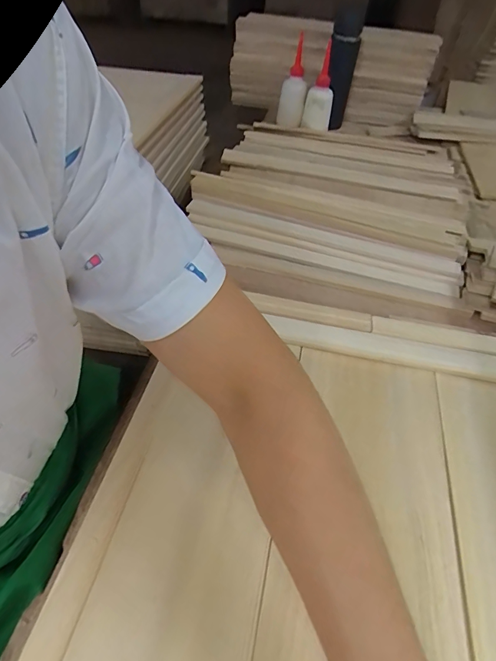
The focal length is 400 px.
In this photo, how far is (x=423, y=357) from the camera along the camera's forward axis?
0.466 metres

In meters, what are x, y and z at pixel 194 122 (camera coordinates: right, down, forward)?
(-0.118, -0.454, 0.874)

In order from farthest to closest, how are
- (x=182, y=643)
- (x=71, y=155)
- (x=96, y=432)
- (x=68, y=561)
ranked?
(x=96, y=432) > (x=68, y=561) > (x=182, y=643) > (x=71, y=155)

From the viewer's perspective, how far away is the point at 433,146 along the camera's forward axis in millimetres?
899

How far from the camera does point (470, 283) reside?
0.560 meters

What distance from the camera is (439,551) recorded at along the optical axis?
33.6 cm

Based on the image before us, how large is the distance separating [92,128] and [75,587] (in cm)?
31.6

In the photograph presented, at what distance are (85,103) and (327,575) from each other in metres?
0.269

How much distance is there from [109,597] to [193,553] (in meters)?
0.067

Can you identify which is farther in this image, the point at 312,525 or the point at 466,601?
the point at 466,601

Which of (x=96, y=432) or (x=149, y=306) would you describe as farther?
(x=96, y=432)

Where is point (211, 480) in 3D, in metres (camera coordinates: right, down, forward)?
(-0.031, 0.130, 0.347)

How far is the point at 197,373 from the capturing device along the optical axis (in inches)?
9.56

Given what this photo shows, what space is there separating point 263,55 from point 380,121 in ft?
1.052

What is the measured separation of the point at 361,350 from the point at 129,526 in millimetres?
306

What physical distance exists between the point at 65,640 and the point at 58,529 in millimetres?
96

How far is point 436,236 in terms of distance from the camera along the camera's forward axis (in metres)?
0.608

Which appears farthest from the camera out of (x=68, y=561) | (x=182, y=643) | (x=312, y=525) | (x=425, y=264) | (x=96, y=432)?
(x=425, y=264)

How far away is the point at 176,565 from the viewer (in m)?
0.315

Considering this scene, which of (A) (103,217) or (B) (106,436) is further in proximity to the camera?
(B) (106,436)

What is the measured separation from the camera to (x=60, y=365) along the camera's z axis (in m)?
0.281

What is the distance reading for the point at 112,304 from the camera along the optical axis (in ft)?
0.736

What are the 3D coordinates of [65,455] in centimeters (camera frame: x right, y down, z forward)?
(-18.0, 12.3, 39.5)
